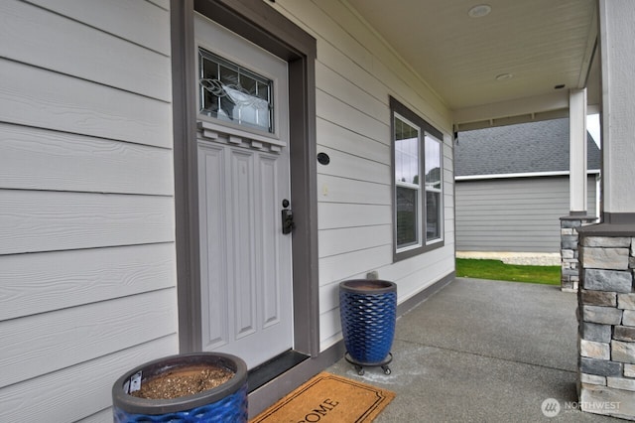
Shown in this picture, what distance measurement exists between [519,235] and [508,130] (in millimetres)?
3762

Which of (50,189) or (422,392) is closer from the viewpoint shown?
(50,189)

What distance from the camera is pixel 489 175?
1056 centimetres

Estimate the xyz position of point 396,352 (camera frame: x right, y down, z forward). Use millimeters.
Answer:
(631, 1130, 2861)

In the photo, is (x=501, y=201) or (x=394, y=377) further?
(x=501, y=201)

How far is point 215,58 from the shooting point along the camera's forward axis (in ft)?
6.59

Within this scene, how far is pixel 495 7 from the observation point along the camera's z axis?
3098mm

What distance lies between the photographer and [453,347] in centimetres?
297

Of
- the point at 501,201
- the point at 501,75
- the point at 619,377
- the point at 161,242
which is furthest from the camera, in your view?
the point at 501,201

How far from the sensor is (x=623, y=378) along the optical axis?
1967mm

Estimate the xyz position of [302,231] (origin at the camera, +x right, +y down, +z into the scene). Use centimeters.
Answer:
(-11, 14, 246)

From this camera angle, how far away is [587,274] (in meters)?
2.06

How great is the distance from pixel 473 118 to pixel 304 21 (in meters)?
4.60

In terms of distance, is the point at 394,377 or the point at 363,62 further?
the point at 363,62

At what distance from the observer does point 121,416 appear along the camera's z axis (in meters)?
1.01

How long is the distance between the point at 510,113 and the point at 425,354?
4.62 m

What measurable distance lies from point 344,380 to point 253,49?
223 centimetres

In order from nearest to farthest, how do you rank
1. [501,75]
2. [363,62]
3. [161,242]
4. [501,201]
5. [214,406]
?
[214,406]
[161,242]
[363,62]
[501,75]
[501,201]

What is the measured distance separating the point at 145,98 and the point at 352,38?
219 centimetres

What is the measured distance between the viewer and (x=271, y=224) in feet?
7.78

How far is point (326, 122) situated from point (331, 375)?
1.82 m

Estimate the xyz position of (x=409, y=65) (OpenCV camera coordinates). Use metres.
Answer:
(1.11, -1.77, 4.33)

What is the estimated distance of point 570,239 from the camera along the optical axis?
16.6 feet
